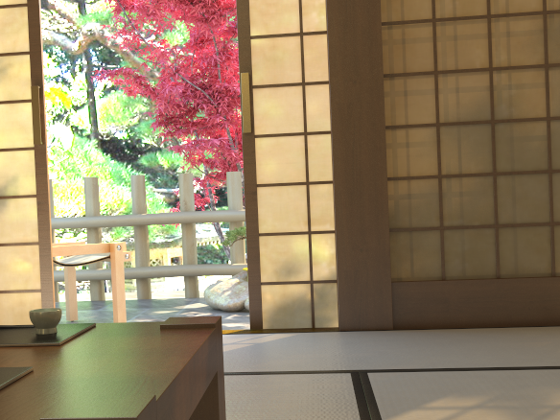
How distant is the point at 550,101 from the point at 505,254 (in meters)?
0.76

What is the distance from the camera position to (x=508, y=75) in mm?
4174

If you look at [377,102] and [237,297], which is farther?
[237,297]

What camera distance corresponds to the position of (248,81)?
4.28m

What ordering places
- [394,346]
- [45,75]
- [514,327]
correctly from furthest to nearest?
[45,75] → [514,327] → [394,346]

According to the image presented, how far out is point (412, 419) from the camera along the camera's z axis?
2.41 metres

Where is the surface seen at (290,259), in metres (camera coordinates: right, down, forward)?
(0.05, 0.25, 4.33)

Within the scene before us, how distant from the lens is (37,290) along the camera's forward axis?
438 centimetres

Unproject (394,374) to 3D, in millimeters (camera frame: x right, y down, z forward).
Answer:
(402, 582, 3038)

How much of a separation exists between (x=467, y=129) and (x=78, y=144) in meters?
6.94

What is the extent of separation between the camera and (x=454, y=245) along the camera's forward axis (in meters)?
4.19

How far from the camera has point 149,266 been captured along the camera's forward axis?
276 inches

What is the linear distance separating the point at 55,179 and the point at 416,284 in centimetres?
695

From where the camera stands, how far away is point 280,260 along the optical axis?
433 centimetres

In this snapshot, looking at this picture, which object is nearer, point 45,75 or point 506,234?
point 506,234

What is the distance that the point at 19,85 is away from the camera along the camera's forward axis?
4.38m

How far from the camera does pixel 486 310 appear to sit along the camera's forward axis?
13.6 feet

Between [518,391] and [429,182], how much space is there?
163cm

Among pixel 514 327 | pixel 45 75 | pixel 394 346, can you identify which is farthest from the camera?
pixel 45 75

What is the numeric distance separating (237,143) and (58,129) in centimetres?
303

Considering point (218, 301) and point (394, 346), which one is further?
point (218, 301)

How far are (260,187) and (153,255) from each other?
6.30 m

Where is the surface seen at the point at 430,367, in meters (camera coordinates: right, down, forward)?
(0.54, 0.58, 3.14)
